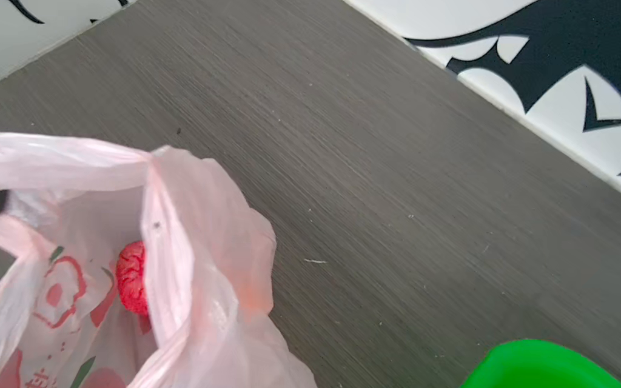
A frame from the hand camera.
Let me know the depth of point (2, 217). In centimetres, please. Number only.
18.1

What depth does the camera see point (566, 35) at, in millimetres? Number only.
552

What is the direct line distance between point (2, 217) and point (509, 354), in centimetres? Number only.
34.7

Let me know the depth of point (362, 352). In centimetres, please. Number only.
40.1

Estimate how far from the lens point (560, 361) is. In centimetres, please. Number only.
33.7

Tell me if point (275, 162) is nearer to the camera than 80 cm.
yes

